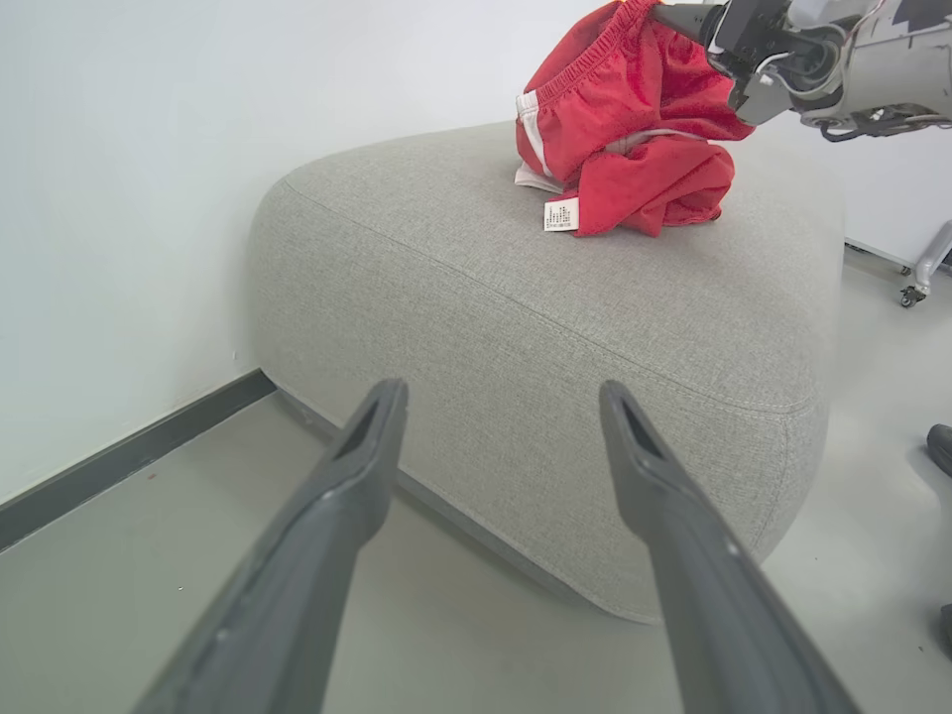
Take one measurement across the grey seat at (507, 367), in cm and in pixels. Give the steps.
Physical span: about 55.4 cm
Opposite edges: (249, 345), (828, 395)
Apparent span = sqrt((828 - 249)^2 + (395 - 345)^2) = 581 px
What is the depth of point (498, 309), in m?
0.369
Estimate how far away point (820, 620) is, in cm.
58.4
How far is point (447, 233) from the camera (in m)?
0.400
